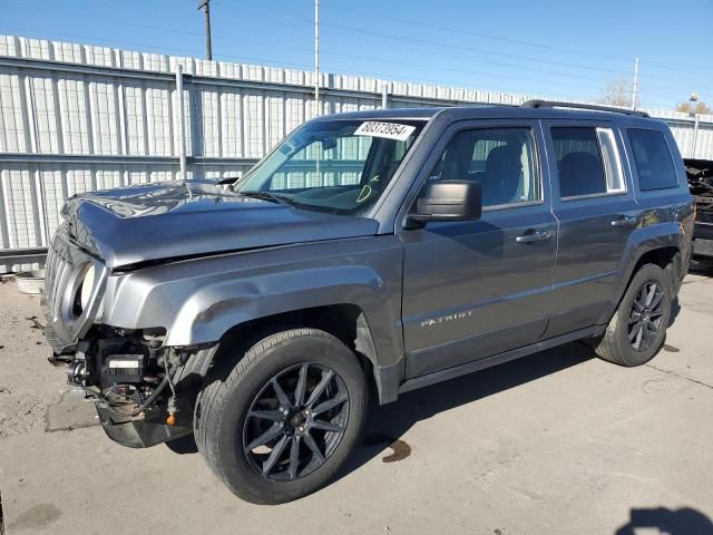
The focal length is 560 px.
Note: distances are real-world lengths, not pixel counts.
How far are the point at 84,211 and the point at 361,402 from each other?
181 centimetres

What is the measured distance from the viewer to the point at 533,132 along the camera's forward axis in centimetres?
374

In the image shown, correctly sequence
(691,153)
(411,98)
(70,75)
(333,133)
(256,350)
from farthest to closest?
(691,153) → (411,98) → (70,75) → (333,133) → (256,350)

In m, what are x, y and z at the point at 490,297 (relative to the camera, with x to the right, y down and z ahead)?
(0.83, 0.18, 3.48)

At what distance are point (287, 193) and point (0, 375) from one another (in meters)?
2.71

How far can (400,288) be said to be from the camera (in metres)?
3.04

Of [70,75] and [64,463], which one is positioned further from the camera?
[70,75]

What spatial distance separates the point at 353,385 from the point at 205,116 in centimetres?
634

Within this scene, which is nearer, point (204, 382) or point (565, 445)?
point (204, 382)

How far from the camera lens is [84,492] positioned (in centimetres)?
297

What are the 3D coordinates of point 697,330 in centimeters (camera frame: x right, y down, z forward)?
(367, 68, 607)

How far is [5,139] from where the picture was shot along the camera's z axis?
695cm

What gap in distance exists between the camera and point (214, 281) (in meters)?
2.48

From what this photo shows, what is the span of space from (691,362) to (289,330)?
4.11 meters

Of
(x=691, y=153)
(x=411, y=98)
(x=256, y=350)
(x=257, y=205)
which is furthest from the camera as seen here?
(x=691, y=153)

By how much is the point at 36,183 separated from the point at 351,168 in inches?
215

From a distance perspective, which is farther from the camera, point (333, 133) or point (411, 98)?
point (411, 98)

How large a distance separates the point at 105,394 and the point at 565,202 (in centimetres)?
306

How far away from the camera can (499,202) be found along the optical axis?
3566mm

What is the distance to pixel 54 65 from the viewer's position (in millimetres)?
7020

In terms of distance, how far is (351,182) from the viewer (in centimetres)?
345

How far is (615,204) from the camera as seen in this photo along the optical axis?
4215 millimetres

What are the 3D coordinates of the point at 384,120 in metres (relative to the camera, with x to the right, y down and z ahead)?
(0.18, -0.92, 3.54)
